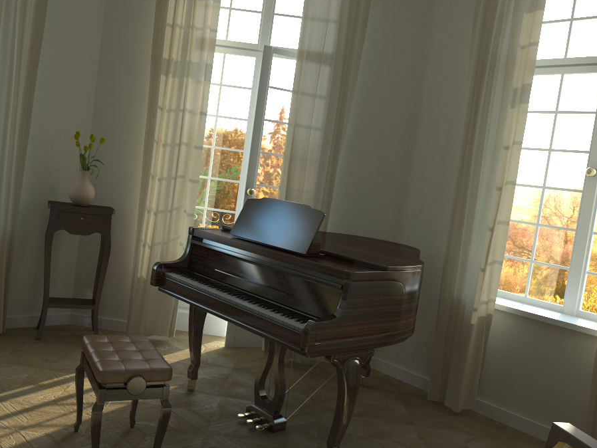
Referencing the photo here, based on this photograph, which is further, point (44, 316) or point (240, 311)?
point (44, 316)

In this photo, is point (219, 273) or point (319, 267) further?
point (219, 273)

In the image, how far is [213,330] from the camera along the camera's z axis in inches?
221

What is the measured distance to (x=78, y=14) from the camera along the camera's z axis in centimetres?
497

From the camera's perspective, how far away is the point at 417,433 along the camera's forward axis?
4.00m

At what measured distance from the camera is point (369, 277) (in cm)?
306

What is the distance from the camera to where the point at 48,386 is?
3872mm

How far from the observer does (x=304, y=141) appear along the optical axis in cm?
496

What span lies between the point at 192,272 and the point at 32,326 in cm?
203

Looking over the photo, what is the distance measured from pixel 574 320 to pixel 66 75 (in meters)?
4.45

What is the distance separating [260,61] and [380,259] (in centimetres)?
277

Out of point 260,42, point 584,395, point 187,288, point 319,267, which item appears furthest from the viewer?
point 260,42

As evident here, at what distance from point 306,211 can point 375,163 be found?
6.13 feet

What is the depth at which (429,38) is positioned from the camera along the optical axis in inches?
198

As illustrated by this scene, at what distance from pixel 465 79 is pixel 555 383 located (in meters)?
2.40

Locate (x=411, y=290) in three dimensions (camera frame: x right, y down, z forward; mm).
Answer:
(638, 374, 3361)

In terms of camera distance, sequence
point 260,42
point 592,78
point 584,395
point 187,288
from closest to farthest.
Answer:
point 187,288 → point 584,395 → point 592,78 → point 260,42

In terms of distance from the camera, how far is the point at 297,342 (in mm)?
2933

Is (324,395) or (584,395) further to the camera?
(324,395)

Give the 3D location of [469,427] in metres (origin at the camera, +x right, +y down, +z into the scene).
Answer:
(1.21, 1.44, 4.22)

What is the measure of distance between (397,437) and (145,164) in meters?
2.97

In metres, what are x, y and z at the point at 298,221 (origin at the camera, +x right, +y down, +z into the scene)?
(0.00, -0.02, 3.46)

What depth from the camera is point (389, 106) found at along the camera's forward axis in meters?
5.12
